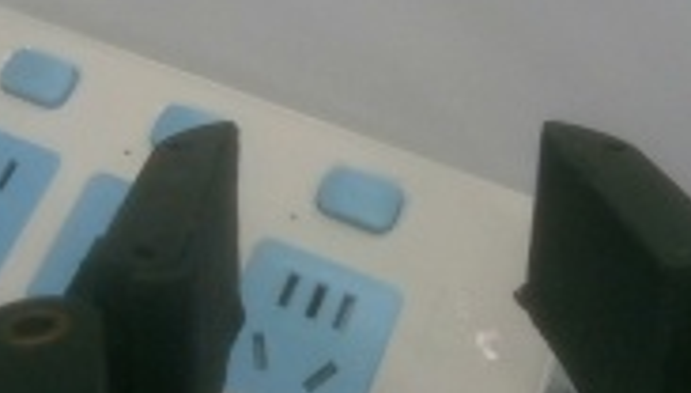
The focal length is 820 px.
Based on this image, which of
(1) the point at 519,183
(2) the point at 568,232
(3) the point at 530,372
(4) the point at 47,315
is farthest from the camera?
(1) the point at 519,183

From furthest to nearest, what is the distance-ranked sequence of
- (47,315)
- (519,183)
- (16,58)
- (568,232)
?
(519,183) > (16,58) > (568,232) > (47,315)

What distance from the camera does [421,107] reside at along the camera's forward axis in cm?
22.8

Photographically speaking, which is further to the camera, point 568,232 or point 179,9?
point 179,9

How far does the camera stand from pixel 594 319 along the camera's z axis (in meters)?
0.088

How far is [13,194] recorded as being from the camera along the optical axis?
0.185 meters

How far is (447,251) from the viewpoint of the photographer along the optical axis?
0.183m

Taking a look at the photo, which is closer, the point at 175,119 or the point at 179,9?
the point at 175,119

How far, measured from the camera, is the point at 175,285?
73 mm

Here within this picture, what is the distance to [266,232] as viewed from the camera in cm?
18.4

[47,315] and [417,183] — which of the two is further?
[417,183]

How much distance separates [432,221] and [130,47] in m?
0.106

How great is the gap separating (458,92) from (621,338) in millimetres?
154

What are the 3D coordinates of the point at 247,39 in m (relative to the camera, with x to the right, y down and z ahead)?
(-0.028, -0.046, 0.234)

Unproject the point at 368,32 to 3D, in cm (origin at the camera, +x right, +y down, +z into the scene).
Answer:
(0.6, -4.8, 23.6)

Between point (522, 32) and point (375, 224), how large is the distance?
0.088 m

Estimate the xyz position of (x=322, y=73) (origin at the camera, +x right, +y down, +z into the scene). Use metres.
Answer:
(-0.007, -0.035, 0.231)

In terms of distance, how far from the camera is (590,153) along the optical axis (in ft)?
0.307

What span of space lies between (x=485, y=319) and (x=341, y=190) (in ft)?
0.137

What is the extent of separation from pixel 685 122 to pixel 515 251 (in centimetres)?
7.9

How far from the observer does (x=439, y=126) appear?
226 millimetres

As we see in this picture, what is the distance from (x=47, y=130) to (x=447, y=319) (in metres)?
0.102

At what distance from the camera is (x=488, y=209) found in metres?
0.187
